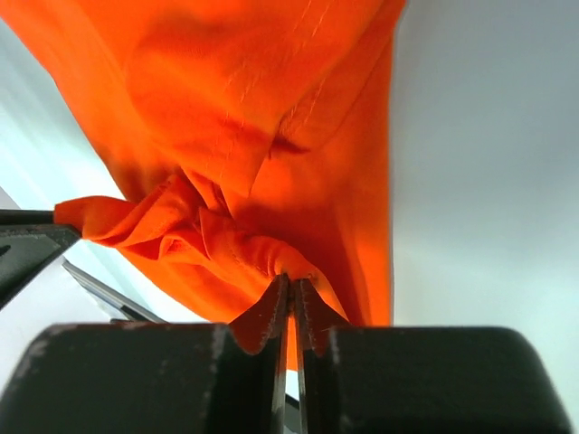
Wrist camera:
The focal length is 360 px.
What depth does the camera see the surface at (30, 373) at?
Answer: 3.2 cm
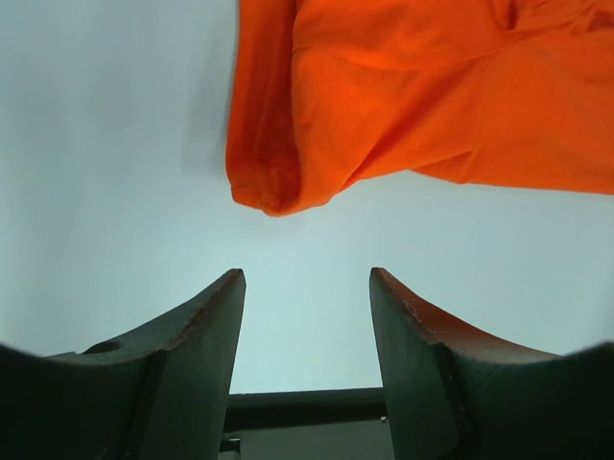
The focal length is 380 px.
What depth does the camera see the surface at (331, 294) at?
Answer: 28.9 cm
